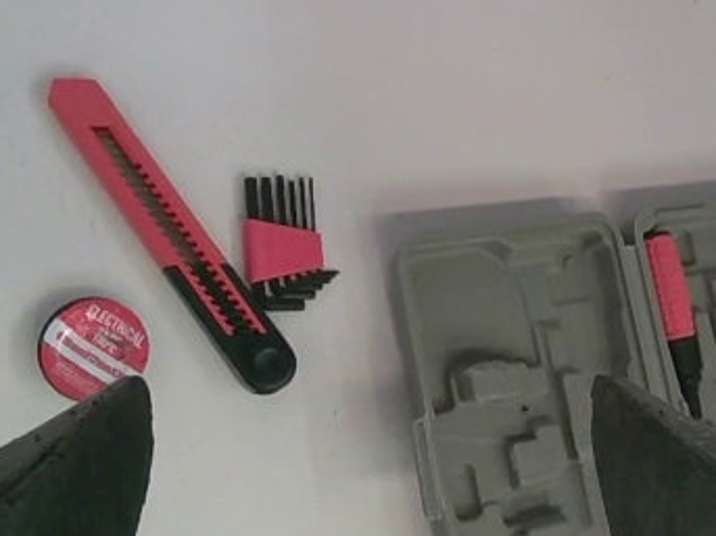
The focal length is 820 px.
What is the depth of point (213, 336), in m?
0.338
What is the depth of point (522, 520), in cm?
37.8
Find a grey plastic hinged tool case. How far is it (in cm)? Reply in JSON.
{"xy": [527, 313], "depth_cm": 39.9}
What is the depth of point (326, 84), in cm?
39.0
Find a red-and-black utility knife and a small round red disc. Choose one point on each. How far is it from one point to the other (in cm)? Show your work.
Red-and-black utility knife: pixel (132, 178), depth: about 34.2 cm
Small round red disc: pixel (94, 340), depth: about 32.4 cm
Offset in the image plane: about 6.8 cm
Depth offset = 34.2 - 32.4 = 1.8 cm
Straight-line distance = sqrt(offset in the image plane^2 + depth offset^2) = sqrt(6.8^2 + 1.8^2) = 7.0 cm
